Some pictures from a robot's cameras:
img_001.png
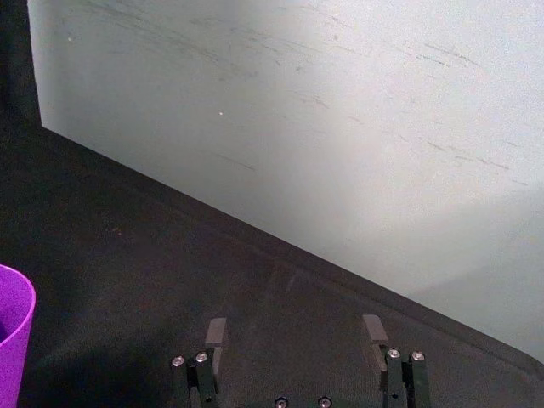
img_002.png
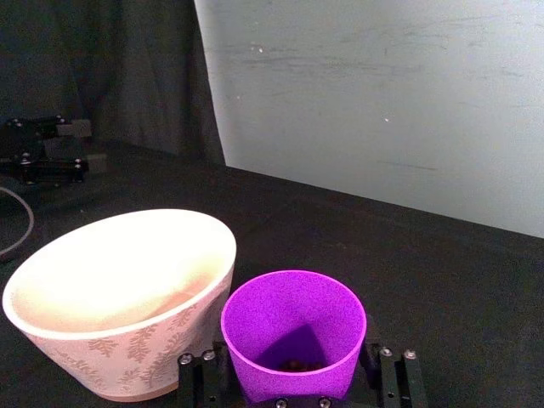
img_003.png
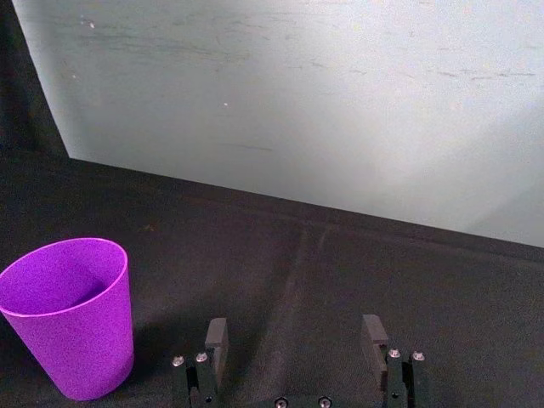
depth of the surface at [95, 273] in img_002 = 25.0 centimeters
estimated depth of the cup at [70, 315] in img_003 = 16.3 centimeters
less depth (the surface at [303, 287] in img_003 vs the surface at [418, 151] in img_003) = the surface at [303, 287] in img_003
